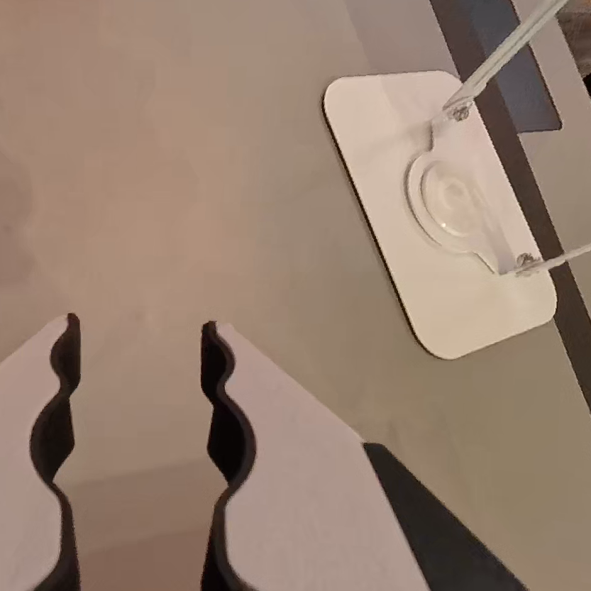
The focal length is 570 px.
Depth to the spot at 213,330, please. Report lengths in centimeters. approximately 12.6 cm
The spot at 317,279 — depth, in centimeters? approximately 41.3 cm
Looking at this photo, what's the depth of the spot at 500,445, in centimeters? approximately 46.0 cm
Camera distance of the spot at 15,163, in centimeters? approximately 30.8 cm
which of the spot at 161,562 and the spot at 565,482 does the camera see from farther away the spot at 565,482
